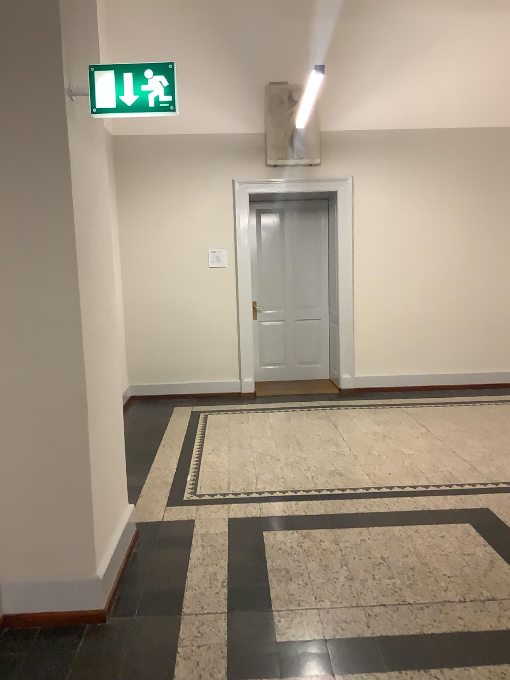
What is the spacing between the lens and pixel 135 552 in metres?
2.99

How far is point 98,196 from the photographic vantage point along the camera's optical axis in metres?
2.76

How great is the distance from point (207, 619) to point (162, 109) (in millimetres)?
2181

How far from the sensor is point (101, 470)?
2617 mm

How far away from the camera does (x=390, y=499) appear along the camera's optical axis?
142 inches

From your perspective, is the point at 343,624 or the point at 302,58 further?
the point at 302,58

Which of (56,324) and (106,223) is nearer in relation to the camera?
(56,324)

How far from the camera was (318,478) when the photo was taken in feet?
13.0

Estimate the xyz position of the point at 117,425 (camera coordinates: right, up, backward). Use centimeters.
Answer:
(-70, -47, -287)

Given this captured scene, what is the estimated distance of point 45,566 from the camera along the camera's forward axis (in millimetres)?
2469

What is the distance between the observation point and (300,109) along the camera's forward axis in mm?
4766

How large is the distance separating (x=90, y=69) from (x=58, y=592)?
227 cm

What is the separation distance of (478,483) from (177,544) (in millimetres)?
2071

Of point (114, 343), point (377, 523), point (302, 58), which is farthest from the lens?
point (302, 58)

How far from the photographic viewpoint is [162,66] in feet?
7.70

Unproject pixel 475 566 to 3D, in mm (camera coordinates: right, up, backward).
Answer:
(1096, -1153, -2791)

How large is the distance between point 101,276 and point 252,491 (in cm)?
182

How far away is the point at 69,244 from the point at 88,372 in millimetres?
588

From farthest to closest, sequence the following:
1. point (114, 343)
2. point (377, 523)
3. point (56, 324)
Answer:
point (377, 523) → point (114, 343) → point (56, 324)

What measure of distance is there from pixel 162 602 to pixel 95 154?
6.96 feet

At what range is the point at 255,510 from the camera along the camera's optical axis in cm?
348

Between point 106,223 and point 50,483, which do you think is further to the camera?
point 106,223

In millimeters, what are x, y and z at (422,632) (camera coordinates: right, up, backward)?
(692, -1232, -2320)
